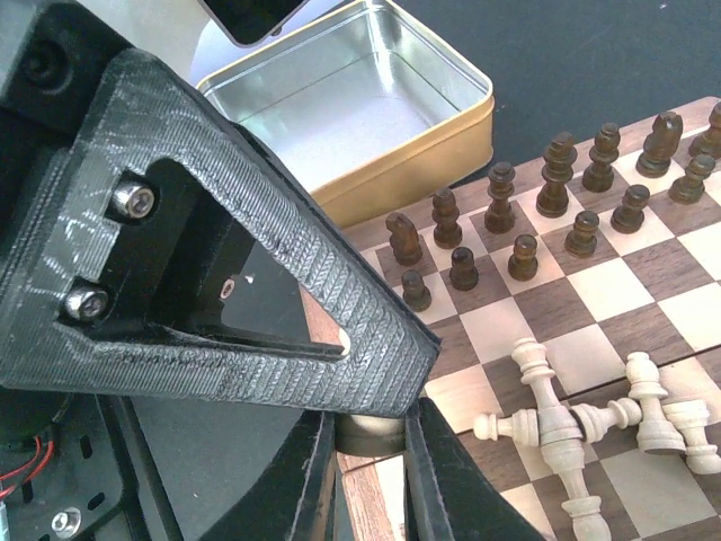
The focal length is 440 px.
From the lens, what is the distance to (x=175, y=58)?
4.36 inches

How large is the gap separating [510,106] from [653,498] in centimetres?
27.9

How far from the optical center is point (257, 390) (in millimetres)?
82

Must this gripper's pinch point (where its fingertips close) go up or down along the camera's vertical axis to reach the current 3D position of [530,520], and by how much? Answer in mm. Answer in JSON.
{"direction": "down", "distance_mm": 71}

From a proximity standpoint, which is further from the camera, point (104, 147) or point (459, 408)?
point (459, 408)

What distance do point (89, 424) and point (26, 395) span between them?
0.132ft

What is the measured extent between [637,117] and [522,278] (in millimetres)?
173

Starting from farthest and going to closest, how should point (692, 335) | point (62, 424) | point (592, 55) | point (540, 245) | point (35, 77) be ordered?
point (592, 55)
point (62, 424)
point (540, 245)
point (692, 335)
point (35, 77)

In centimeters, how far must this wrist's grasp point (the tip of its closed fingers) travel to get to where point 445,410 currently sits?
13.0

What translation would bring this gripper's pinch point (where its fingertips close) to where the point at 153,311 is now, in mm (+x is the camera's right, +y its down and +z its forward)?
(-53, -23, 13)

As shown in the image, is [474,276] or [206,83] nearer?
[474,276]

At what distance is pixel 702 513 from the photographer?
0.172m

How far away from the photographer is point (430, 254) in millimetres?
264

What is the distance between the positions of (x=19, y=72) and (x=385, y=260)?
216 mm

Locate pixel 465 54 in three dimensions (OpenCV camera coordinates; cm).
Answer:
(9.8, -19.4, 39.2)

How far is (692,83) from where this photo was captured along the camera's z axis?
1.029 feet

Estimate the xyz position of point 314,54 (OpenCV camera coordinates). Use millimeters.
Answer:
(-37, -194, 393)

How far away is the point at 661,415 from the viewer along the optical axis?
18.1 centimetres

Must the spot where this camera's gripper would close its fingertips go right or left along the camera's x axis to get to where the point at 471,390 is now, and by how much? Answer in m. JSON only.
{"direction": "right", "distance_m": 0.054}

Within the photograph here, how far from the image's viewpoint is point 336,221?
29.1cm

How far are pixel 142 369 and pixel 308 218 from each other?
0.135ft

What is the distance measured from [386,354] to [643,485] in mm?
168

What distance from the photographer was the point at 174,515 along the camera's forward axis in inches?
9.67

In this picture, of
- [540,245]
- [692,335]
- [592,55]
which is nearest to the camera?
[692,335]

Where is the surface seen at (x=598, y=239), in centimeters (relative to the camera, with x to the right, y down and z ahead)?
(13.4, -1.8, 24.2)

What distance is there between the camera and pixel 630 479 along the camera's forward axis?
0.183 metres

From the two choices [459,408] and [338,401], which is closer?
[338,401]
